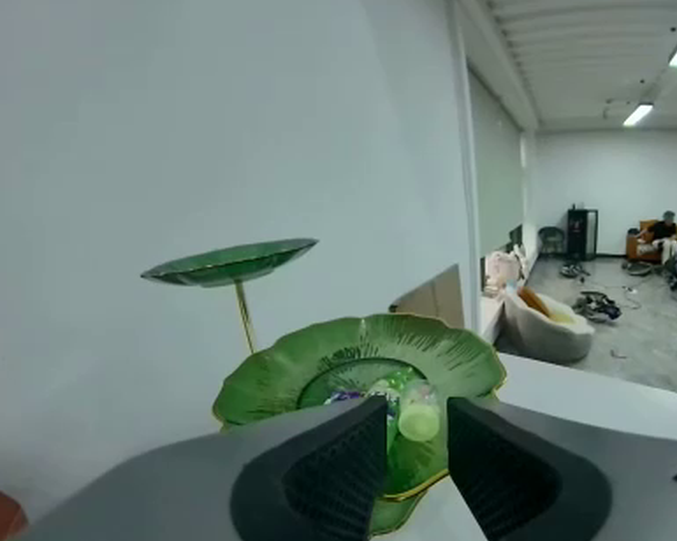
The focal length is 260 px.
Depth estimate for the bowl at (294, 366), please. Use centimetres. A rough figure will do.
23 cm.
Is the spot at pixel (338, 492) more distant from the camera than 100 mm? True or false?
False.
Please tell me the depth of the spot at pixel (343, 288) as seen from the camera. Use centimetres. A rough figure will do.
74 cm.
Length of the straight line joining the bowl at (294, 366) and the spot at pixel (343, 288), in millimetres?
514 mm.
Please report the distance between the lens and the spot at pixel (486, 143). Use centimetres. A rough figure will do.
211 cm.
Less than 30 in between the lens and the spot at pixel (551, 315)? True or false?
False.
